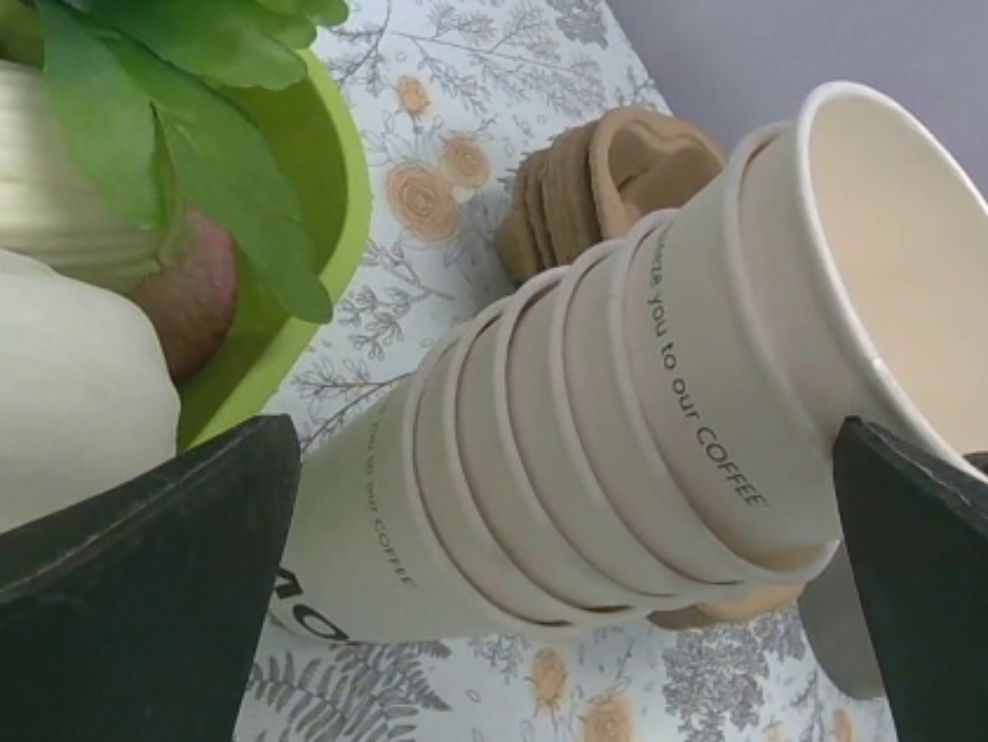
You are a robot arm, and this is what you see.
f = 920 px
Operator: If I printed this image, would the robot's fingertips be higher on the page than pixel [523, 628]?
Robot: Yes.
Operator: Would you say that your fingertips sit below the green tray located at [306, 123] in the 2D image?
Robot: Yes.
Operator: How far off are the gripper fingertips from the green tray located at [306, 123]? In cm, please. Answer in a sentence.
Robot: The Euclidean distance from the gripper fingertips to the green tray is 18.0 centimetres.
